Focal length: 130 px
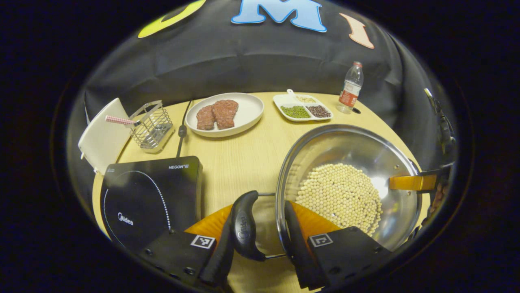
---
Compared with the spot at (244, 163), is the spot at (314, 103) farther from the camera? Yes.
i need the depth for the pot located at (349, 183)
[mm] 183 mm.
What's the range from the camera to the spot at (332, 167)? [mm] The camera is 209 mm from the spot at (332, 167).
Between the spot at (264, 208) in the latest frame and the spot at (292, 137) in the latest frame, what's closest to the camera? the spot at (264, 208) in the latest frame
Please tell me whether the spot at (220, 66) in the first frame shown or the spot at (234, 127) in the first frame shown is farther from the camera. It's the spot at (220, 66) in the first frame shown.
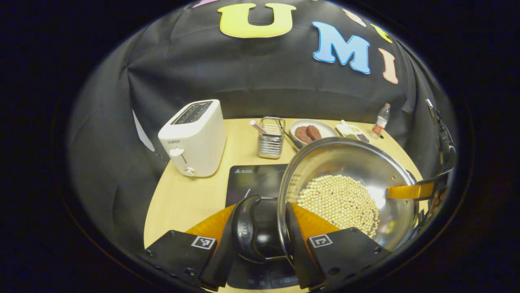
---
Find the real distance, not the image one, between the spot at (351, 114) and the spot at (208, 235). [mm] Just about 766 mm.
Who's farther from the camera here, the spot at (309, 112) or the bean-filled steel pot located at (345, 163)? The spot at (309, 112), I'd say.
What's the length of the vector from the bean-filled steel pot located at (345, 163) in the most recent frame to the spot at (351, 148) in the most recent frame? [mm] 36 mm or so.
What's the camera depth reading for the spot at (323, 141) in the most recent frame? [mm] Somewhere near 202 mm.
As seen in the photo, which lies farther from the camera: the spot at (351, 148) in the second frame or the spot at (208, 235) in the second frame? the spot at (351, 148) in the second frame
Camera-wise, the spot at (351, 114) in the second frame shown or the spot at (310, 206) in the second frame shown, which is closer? The spot at (310, 206) in the second frame shown is closer to the camera.
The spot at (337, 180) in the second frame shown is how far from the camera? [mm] 213 mm or so.
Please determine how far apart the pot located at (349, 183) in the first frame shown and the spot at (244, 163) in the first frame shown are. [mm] Around 199 mm.
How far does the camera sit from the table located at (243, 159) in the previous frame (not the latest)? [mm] I'd estimate 244 mm.
